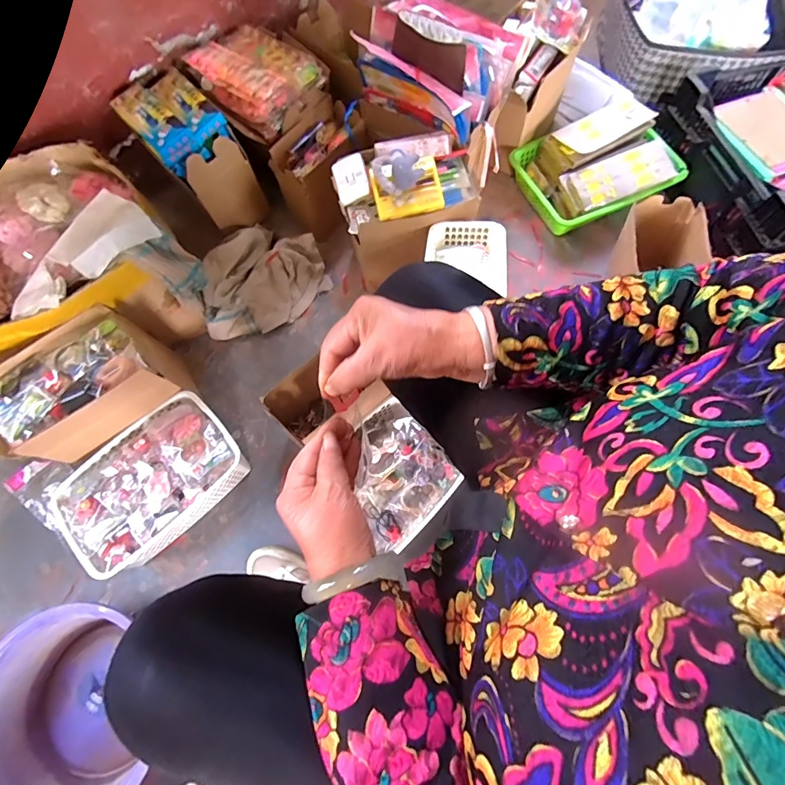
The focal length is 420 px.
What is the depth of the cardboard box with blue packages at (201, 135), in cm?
90.1
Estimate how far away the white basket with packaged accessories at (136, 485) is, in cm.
75.6
